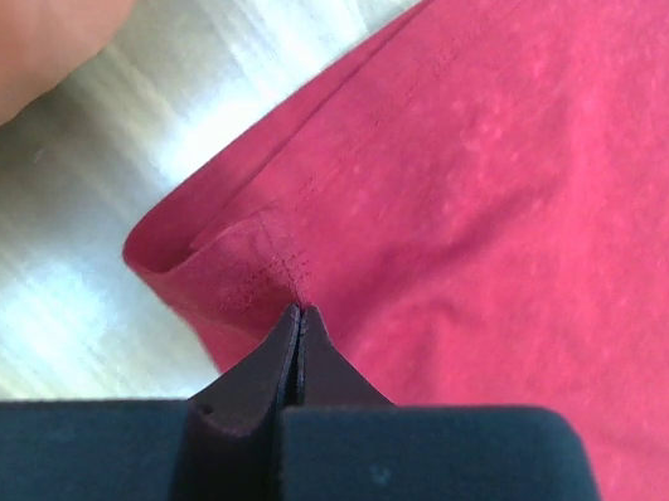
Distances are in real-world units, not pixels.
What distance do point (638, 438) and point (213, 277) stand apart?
23.0 centimetres

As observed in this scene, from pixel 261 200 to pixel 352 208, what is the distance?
37mm

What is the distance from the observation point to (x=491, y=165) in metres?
0.216

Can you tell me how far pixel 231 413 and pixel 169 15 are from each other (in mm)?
166

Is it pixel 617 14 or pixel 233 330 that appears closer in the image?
pixel 233 330

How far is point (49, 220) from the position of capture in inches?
7.09

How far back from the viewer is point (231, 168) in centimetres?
19.3

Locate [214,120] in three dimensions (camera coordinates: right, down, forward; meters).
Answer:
(-0.047, -0.051, 0.192)

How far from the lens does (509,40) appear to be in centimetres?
21.4

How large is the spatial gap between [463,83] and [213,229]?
12.1 cm

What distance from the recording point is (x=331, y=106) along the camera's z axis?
0.199m

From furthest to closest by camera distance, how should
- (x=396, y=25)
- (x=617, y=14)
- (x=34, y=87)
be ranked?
1. (x=617, y=14)
2. (x=396, y=25)
3. (x=34, y=87)

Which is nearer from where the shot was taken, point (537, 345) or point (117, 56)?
point (117, 56)

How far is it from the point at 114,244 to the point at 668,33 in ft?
0.883

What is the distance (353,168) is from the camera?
0.202m

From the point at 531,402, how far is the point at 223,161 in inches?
7.05

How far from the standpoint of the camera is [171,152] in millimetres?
189

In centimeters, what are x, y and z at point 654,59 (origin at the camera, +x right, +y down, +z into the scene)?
(15.3, -9.1, 23.8)

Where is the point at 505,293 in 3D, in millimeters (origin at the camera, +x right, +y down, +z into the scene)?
(77, 20, 224)

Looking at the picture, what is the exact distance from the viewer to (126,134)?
184 mm

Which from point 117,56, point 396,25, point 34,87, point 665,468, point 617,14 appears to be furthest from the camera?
point 665,468

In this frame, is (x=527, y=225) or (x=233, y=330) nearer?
(x=233, y=330)

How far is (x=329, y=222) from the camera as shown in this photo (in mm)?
202
